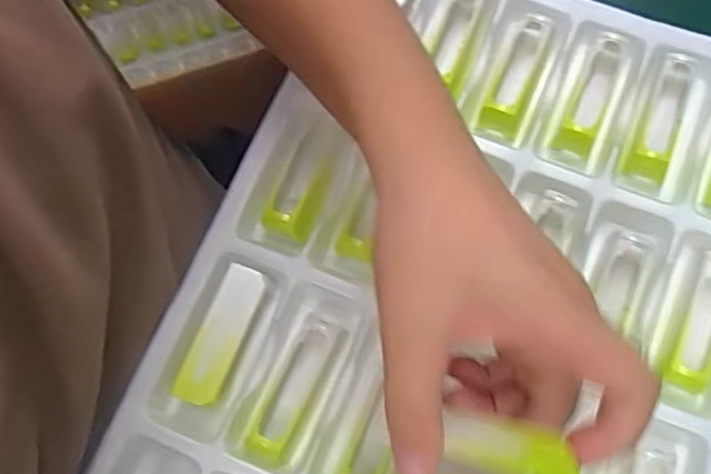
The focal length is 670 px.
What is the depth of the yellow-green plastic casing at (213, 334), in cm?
37.7
